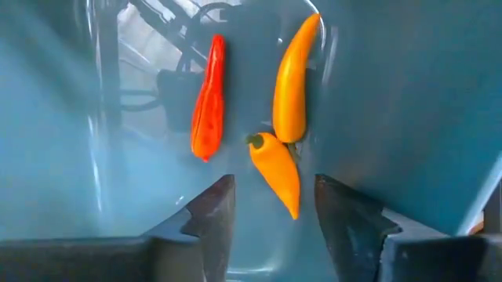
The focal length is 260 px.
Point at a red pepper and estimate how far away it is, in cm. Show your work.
Location: (209, 99)
Opposite edges: (204, 161), (215, 34)
Span in pixels = sqrt((215 - 204)**2 + (161 - 34)**2) = 127 px
Physical span ~ 5.9 cm
Distance = focal length * physical span / span in pixels = 260 * 5.9 / 127 = 12.1 cm
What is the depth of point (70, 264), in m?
0.04
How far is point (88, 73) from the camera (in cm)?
11.6
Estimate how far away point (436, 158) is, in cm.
6.4
